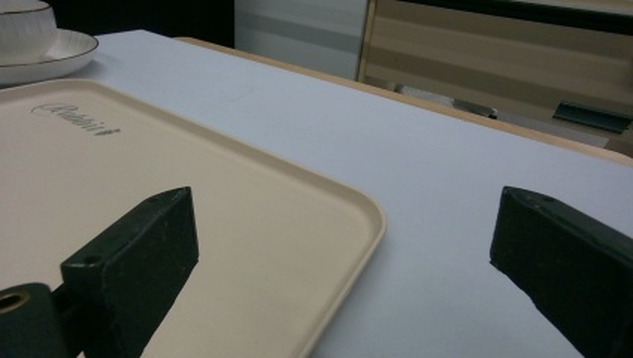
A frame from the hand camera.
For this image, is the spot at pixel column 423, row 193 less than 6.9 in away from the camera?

nope

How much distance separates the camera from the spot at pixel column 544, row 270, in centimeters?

about 7.7 cm

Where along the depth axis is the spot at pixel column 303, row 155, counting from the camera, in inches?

about 11.1 in

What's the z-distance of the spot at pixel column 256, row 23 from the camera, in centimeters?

about 158.7 cm

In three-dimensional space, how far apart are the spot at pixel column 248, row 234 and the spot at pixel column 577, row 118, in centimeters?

about 134.2 cm

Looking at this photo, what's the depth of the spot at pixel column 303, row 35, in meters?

about 1.496 m

